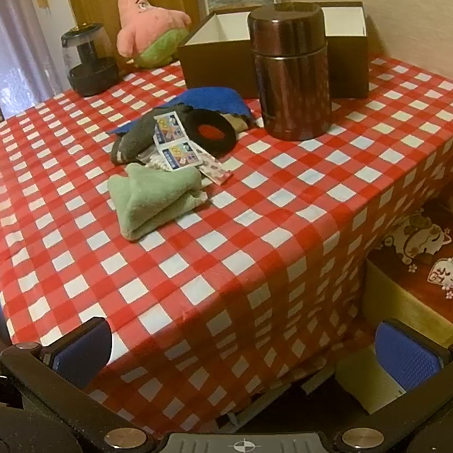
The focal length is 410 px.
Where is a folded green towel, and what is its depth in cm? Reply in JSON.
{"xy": [153, 197], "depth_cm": 48.1}
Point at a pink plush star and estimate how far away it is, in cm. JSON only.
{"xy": [150, 29], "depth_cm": 86.0}
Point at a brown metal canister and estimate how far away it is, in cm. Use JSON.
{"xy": [291, 70], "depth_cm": 53.0}
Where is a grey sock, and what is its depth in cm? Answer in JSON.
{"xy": [137, 137], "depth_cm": 60.0}
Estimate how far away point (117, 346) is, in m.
0.383
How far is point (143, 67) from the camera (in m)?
0.943
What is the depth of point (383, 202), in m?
0.528
